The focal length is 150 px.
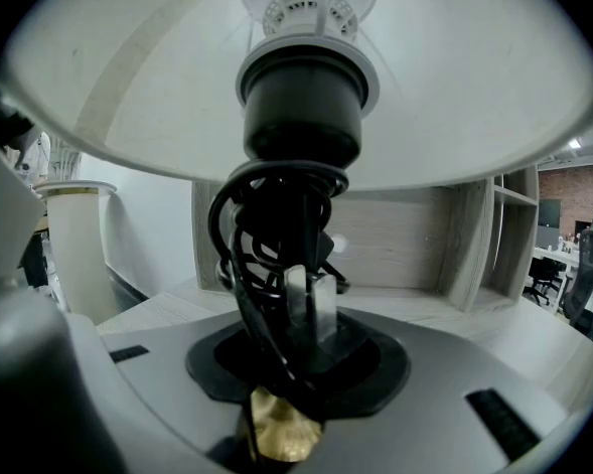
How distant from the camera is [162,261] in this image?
0.568 metres

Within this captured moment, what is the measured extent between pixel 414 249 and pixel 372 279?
13.8cm

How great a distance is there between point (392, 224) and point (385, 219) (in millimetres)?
23

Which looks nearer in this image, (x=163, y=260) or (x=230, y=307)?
(x=230, y=307)

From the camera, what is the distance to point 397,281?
0.362 metres

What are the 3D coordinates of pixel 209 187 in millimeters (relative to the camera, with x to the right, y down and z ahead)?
(-198, -112, 309)

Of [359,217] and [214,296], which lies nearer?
[214,296]

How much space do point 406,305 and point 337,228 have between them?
24.3 cm

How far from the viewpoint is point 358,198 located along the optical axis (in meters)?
0.352

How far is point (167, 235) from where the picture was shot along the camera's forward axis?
1.733ft

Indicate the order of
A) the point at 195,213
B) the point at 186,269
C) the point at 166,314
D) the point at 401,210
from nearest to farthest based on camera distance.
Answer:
the point at 166,314 → the point at 195,213 → the point at 401,210 → the point at 186,269

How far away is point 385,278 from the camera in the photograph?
36.9cm

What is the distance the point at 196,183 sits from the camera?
0.276 meters

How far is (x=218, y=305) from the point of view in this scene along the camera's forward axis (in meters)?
0.271

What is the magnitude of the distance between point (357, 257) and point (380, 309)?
14.1 centimetres

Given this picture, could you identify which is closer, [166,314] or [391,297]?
[166,314]

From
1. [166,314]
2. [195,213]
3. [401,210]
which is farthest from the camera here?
[401,210]

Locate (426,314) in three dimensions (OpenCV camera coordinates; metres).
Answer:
(0.269, 0.164, 0.241)

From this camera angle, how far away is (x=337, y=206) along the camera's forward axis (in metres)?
0.365

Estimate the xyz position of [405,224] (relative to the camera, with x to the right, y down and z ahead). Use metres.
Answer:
(0.275, -0.029, 0.337)

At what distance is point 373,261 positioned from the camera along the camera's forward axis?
370 mm

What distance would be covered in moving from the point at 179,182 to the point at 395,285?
0.788 m
